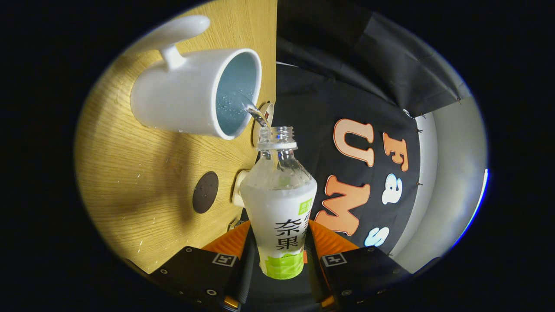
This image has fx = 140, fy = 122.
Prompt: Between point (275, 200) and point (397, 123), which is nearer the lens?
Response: point (275, 200)

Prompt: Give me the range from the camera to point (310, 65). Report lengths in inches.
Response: 29.5 inches

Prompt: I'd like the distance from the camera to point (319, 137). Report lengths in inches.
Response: 28.5 inches

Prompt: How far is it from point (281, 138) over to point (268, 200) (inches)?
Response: 1.9 inches

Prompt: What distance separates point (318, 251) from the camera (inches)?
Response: 3.1 inches

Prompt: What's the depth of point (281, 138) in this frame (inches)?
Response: 3.7 inches

